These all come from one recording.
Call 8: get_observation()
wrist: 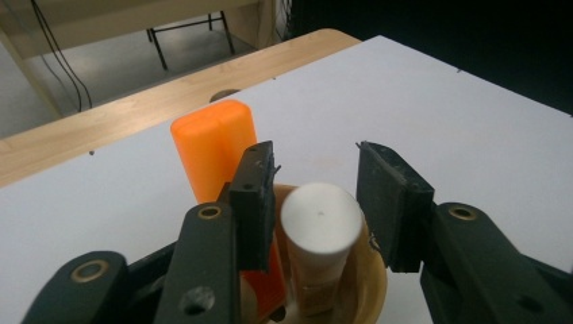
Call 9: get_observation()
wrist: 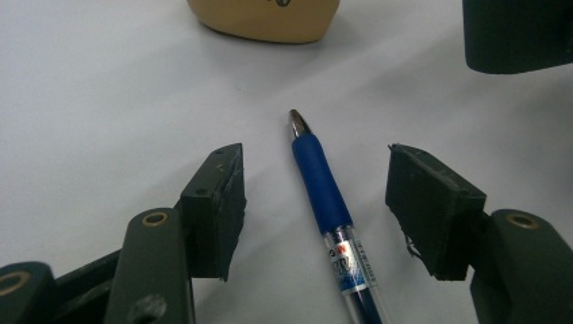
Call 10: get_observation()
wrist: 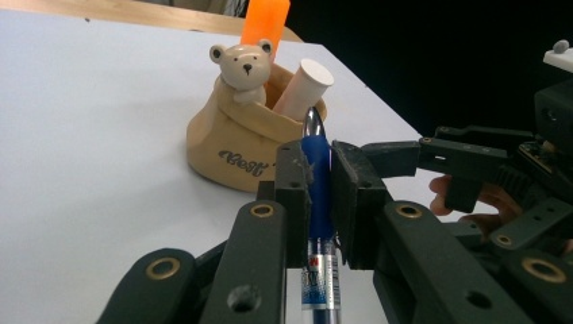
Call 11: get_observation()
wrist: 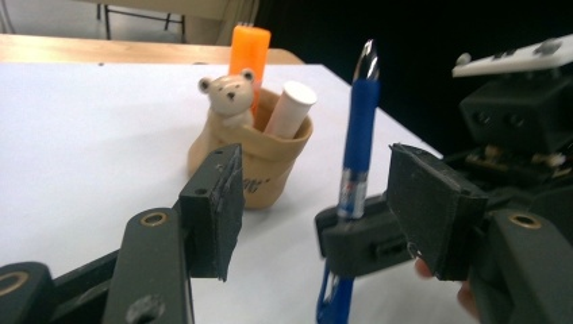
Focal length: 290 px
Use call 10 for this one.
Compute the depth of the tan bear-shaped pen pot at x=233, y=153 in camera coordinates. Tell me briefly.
Approximately 0.195m.
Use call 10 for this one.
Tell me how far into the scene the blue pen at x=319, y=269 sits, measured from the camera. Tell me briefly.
The depth is 0.081m.
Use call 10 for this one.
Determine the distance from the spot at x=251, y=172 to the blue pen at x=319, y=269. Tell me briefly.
The distance is about 0.130m.
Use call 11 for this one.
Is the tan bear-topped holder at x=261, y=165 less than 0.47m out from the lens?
Yep.
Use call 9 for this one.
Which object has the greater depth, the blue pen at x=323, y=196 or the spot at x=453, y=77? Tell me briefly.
The spot at x=453, y=77 is deeper.
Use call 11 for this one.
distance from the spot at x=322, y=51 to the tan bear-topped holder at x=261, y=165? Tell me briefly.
It's about 1.179m.
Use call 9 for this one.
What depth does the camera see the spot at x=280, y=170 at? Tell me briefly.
Its depth is about 0.119m.
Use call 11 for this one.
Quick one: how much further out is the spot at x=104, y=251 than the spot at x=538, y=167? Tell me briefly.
0.040m farther.
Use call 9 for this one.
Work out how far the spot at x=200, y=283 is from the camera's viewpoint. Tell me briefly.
Close to 0.094m.
